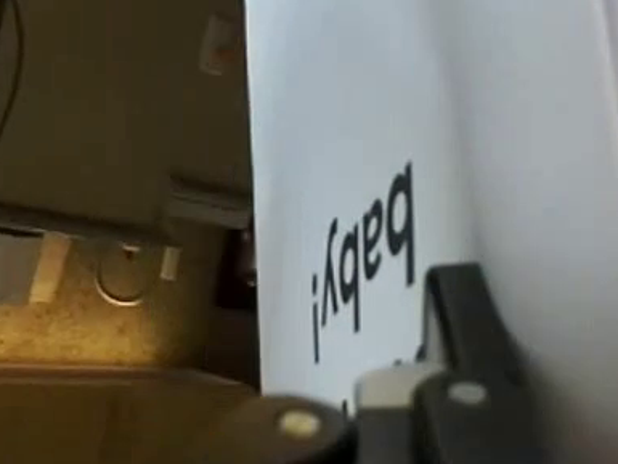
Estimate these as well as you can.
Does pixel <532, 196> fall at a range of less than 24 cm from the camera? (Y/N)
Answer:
Y
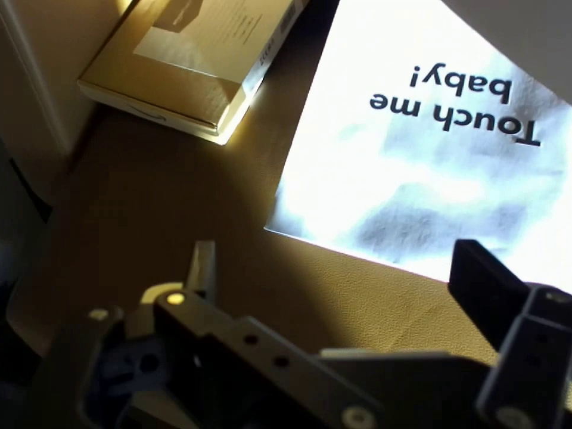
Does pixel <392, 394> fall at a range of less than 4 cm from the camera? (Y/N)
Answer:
N
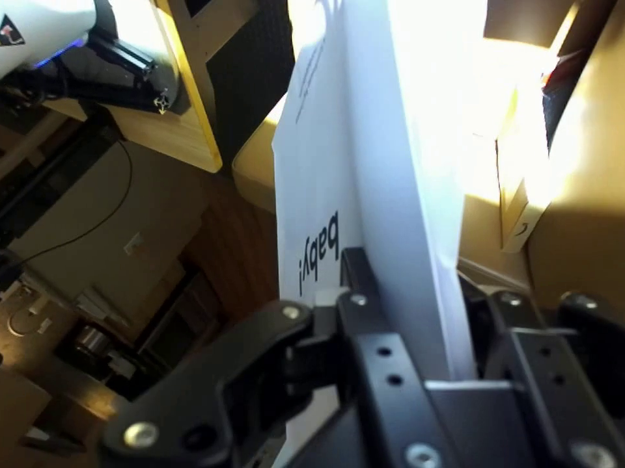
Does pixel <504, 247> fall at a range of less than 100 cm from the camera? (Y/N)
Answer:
Y
